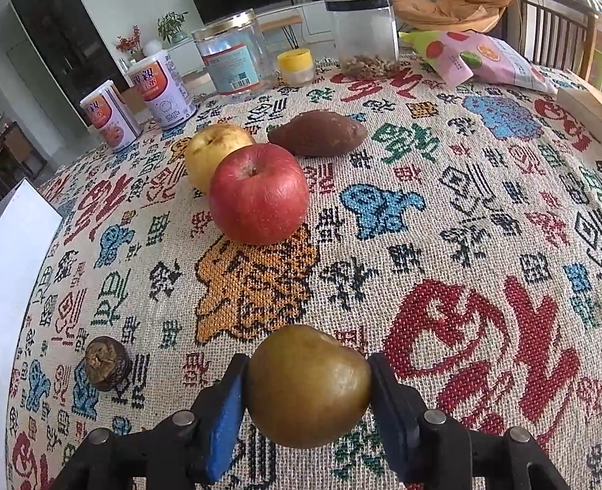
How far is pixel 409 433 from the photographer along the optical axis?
0.202ft

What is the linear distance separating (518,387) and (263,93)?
0.426 m

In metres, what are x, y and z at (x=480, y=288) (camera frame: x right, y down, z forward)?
(0.105, 0.022, 0.150)

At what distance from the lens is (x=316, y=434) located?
0.283 feet

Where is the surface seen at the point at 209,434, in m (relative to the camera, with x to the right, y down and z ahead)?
(-0.024, 0.048, 0.062)

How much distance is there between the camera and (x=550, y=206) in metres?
0.168

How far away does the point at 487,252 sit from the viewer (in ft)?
0.524

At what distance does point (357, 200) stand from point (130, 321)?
0.196 meters

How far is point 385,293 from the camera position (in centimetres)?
16.4

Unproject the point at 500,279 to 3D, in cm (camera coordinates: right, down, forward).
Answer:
(12.0, 1.7, 14.9)

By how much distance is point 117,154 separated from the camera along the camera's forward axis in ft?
1.371

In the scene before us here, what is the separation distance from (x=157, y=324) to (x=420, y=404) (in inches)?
7.14

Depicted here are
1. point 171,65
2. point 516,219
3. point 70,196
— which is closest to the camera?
point 516,219

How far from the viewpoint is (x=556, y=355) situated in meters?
0.112

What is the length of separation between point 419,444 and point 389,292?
0.357ft

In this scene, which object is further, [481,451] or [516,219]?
[516,219]

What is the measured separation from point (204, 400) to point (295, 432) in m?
0.034

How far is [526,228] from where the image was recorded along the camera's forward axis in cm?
16.1

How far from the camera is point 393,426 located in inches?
2.64

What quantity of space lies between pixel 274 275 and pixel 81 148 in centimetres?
338.3

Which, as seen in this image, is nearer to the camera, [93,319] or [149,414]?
[149,414]

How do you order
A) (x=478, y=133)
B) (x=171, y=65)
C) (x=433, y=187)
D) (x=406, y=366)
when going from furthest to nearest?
1. (x=171, y=65)
2. (x=478, y=133)
3. (x=433, y=187)
4. (x=406, y=366)

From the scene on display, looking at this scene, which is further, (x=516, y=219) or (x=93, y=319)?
(x=93, y=319)
